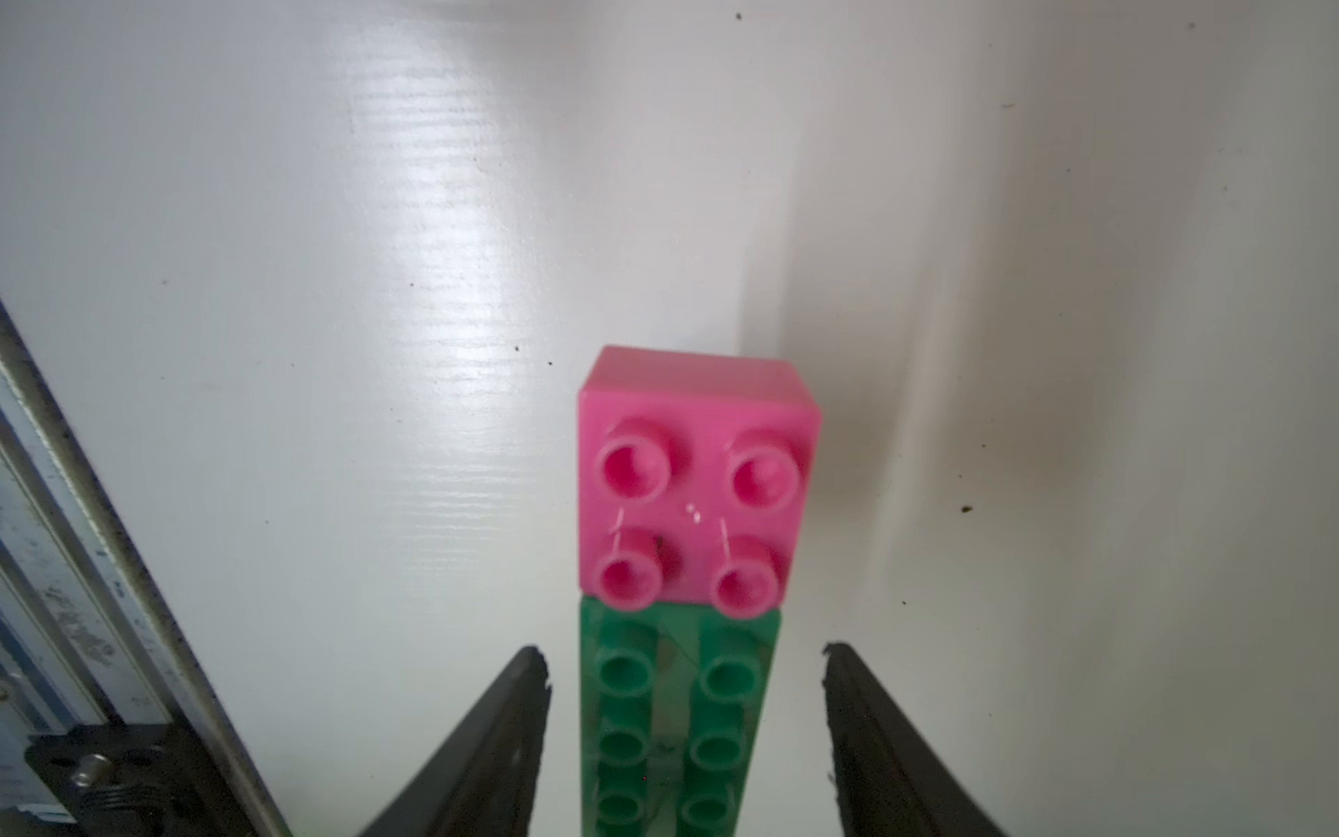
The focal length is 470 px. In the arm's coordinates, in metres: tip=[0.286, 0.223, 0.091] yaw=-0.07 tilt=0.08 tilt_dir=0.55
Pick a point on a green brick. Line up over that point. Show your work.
Green brick: pixel (674, 724)
Where the gripper would land: (678, 680)
Offset right in the image ≈ -0.002 m
Offset up in the image ≈ -0.002 m
Image right, in the arm's axes = (cos(yaw), sin(yaw)) = (cos(-0.07), sin(-0.07)) = (0.998, -0.070)
Image up, in the arm's axes = (-sin(yaw), cos(yaw)) = (0.070, 0.998)
Move = offset right * image right + offset up * image up = -0.002 * (0.998, -0.070) + (-0.002) * (0.070, 0.998) = (-0.002, -0.002) m
New position = tip + move = (0.286, 0.223) + (-0.002, -0.002) = (0.284, 0.221) m
Distance to move = sqrt((-0.002)^2 + (-0.002)^2) = 0.003 m
Already lined up (within 0.02 m)? 0.003 < 0.02, so yes
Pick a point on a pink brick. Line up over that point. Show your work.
Pink brick: pixel (696, 478)
Where the gripper would land: (678, 680)
Offset right in the image ≈ 0.002 m
Offset up in the image ≈ 0.045 m
Image right, in the arm's axes = (cos(yaw), sin(yaw)) = (cos(-0.07), sin(-0.07)) = (0.998, -0.070)
Image up, in the arm's axes = (-sin(yaw), cos(yaw)) = (0.070, 0.998)
Move = offset right * image right + offset up * image up = 0.002 * (0.998, -0.070) + 0.045 * (0.070, 0.998) = (0.005, 0.045) m
New position = tip + move = (0.286, 0.223) + (0.005, 0.045) = (0.291, 0.268) m
Distance to move = sqrt(0.005^2 + 0.045^2) = 0.045 m
Already lined up (within 0.02 m)? 0.045 >= 0.02, so no
